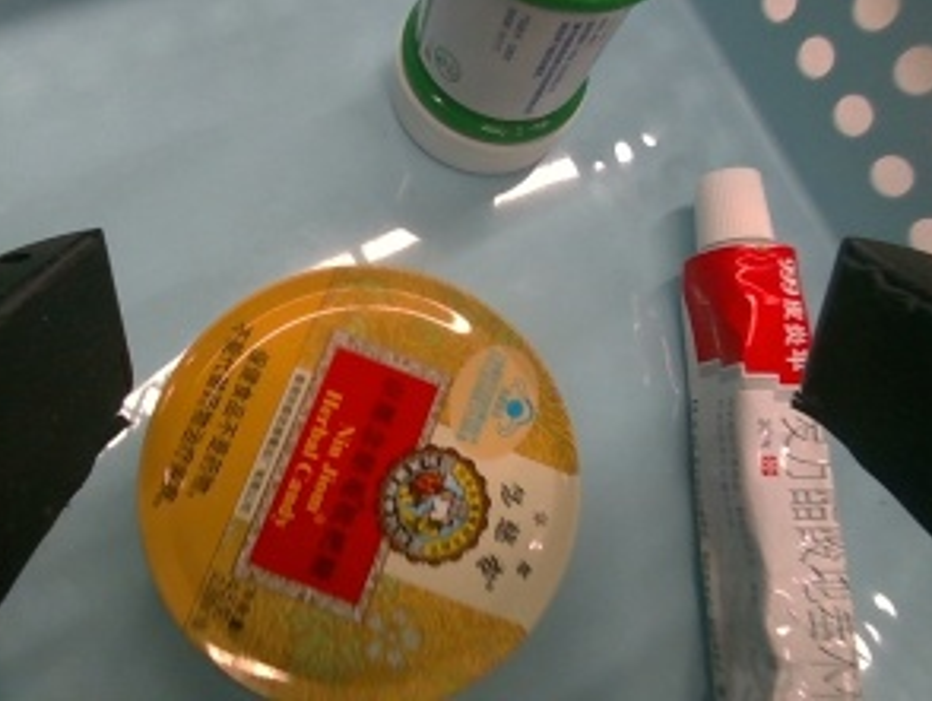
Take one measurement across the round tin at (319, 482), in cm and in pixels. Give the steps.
Real size ≈ 6.9 cm
Edge pixels: (141, 482), (578, 482)
Apparent size = 578 - 141 = 437 px
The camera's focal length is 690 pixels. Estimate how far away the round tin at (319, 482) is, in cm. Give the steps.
Depth = focal length · real size / apparent size = 690 · 6.9 / 437 = 10.9 cm
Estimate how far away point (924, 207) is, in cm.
13.5
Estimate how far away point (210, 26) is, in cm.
15.0
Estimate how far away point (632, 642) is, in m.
0.131
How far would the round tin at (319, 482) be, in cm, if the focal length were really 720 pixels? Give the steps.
Depth = focal length · real size / apparent size = 720 · 6.9 / 437 = 11.4 cm
